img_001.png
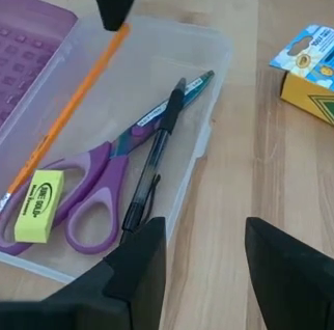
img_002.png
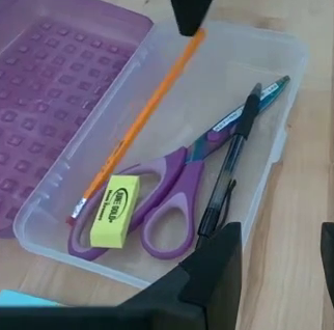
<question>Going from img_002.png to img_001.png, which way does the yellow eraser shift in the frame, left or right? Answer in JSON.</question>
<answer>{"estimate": "left"}</answer>
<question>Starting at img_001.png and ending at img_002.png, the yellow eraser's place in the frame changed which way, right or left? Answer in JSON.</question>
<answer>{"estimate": "right"}</answer>
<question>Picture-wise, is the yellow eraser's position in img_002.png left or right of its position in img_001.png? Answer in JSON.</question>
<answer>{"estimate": "right"}</answer>
